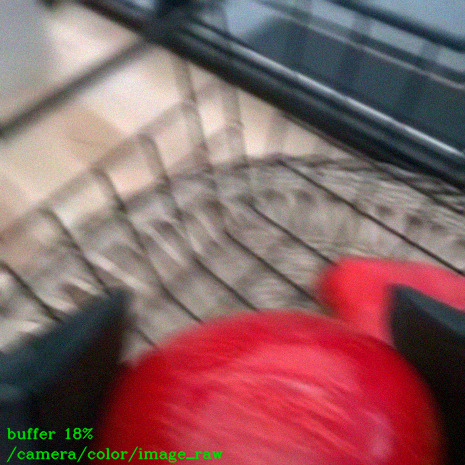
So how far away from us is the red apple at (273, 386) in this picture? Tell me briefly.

Somewhere near 2.7 inches.

